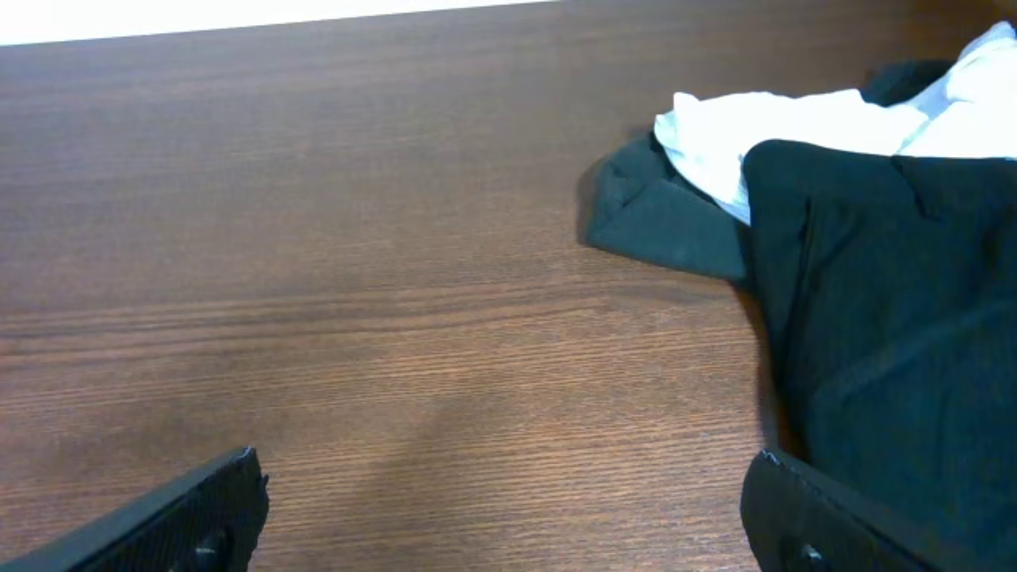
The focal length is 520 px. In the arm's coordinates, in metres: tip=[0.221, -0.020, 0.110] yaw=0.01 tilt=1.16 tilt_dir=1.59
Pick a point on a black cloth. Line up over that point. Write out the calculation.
Black cloth: at (884, 231)
Going straight down, the gripper lands: below the picture
Error right in the picture: about 0.199 m
Error up in the picture: about 0.166 m
Picture right, in the arm's axes = (cos(yaw), sin(yaw)) = (cos(0.01), sin(0.01)) = (1.000, 0.010)
Picture up, in the arm's axes = (-sin(yaw), cos(yaw)) = (-0.010, 1.000)
Move = error right * picture right + error up * picture up = 0.199 * (1.000, 0.010) + 0.166 * (-0.010, 1.000) = (0.197, 0.168) m
New position = tip + move = (0.221, -0.020) + (0.197, 0.168) = (0.418, 0.148) m
Length of the move = sqrt(0.197^2 + 0.168^2) = 0.259 m
Lined up before moving (within 0.02 m)? 0.259 >= 0.02, so no
